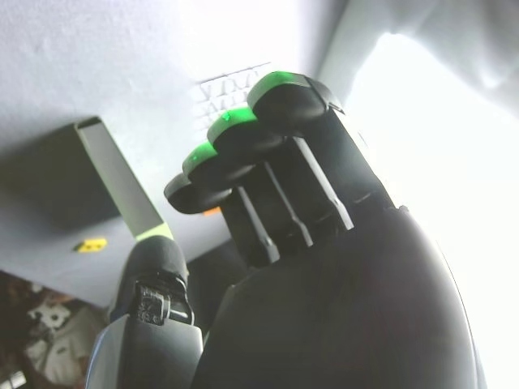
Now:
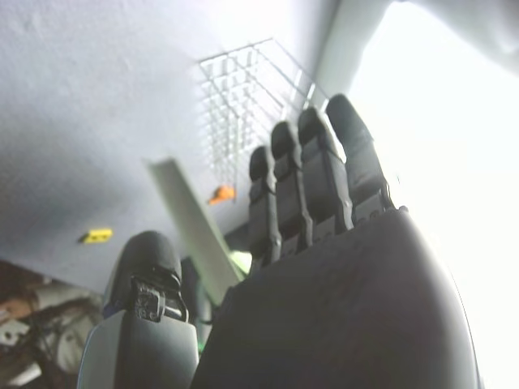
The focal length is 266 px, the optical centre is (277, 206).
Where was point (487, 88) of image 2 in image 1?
[473, 117]
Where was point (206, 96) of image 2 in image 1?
[205, 114]
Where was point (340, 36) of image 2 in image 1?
[336, 60]
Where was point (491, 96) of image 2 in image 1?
[476, 124]
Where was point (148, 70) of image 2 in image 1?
[150, 90]
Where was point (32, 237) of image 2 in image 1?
[27, 246]
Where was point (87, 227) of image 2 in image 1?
[83, 237]
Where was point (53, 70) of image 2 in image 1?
[58, 90]
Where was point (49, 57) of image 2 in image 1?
[56, 79]
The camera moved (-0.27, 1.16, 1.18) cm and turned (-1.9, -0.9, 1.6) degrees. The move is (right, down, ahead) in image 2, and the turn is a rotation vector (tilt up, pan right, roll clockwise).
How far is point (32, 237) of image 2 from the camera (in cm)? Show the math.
Same point in image 1: (27, 246)
Lens distortion: small
With the camera's turn undone = (27, 246) rotated by (1.9, 0.9, -1.6) degrees = (37, 243)
Parallax in y = 243 − 237 = 6 px, too small to triangulate
Estimated depth ≈ 40.9 cm
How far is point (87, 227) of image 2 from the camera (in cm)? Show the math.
Same point in image 1: (83, 237)
Lens distortion: small
With the camera's turn undone = (83, 237) rotated by (1.9, 0.9, -1.6) degrees = (91, 233)
Parallax in y = 233 − 227 = 6 px, too small to triangulate
Estimated depth ≈ 48.6 cm
